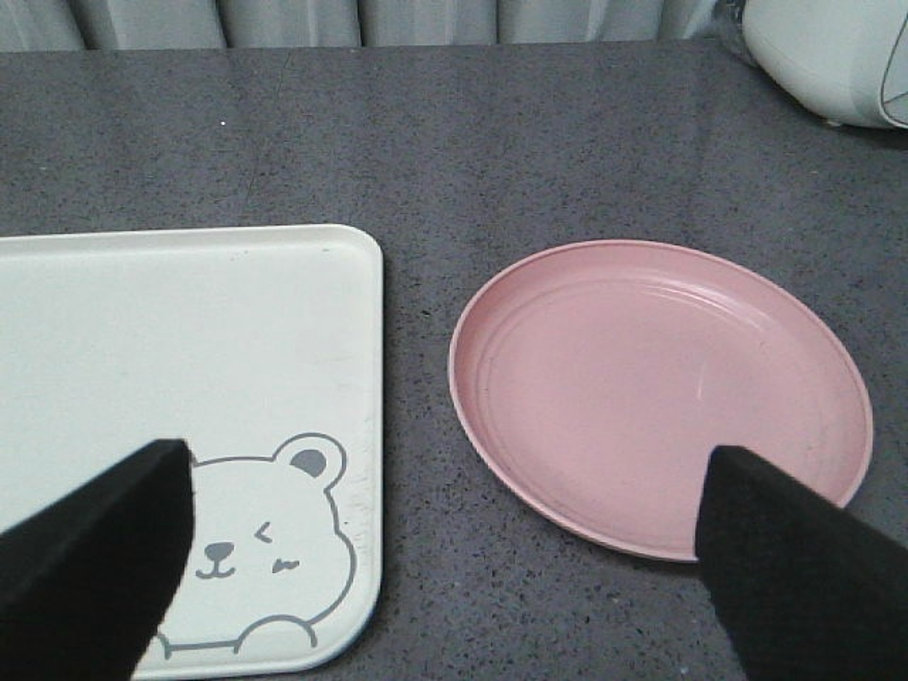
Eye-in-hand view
Question: To blur out the bear drawing for privacy, which half of the image should I blur, right or left? Return JSON.
Answer: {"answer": "left"}

Question: In the camera's view, would moving the gripper a little to the right bring it sideways nearer to the bear drawing? Return JSON.
Answer: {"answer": "no"}

